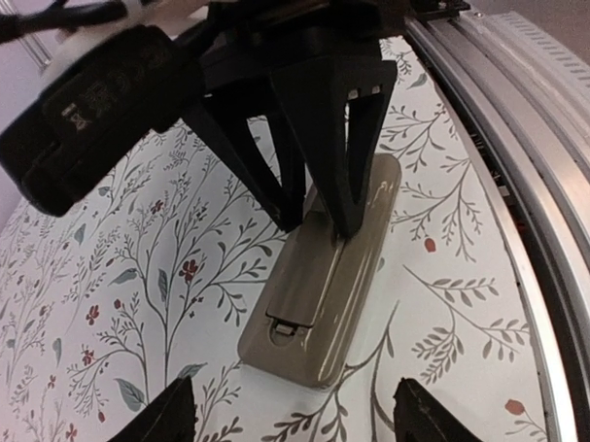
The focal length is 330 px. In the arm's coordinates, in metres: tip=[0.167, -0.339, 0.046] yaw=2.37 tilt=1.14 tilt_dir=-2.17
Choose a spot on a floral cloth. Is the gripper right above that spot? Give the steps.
Floral cloth: pixel (120, 296)
Spot straight below the gripper: (331, 410)
Error right in the picture ~ -0.153 m
Error up in the picture ~ 0.078 m
Picture right, in the arm's axes = (cos(yaw), sin(yaw)) = (cos(2.37), sin(2.37)) = (-0.717, 0.697)
Picture up, in the arm's axes = (-sin(yaw), cos(yaw)) = (-0.697, -0.717)
Move = error right * picture right + error up * picture up = -0.153 * (-0.717, 0.697) + 0.078 * (-0.697, -0.717) = (0.055, -0.163) m
Target = tip + move = (0.167, -0.339) + (0.055, -0.163) = (0.222, -0.502) m
Length of the move = sqrt(0.055**2 + (-0.163)**2) = 0.172 m
Lined up (within 0.02 m)? 0.172 >= 0.02, so no
